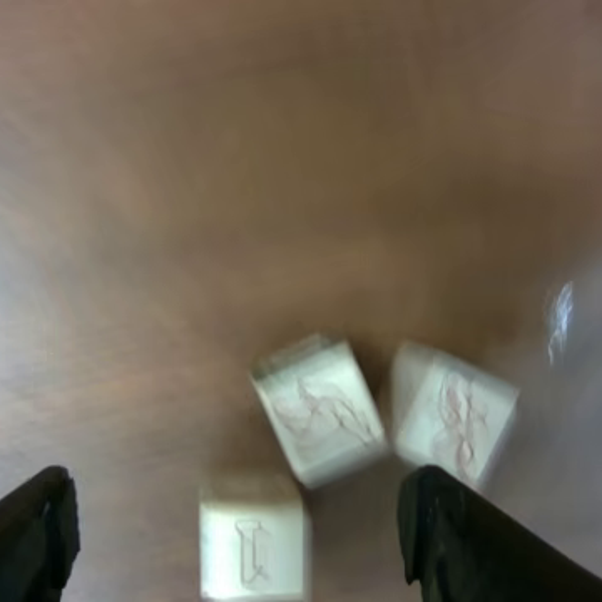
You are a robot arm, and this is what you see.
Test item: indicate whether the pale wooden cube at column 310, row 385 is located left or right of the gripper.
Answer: right
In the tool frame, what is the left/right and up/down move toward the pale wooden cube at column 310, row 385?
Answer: right 1.9cm / down 2.1cm
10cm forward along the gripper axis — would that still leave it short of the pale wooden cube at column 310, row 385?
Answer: no
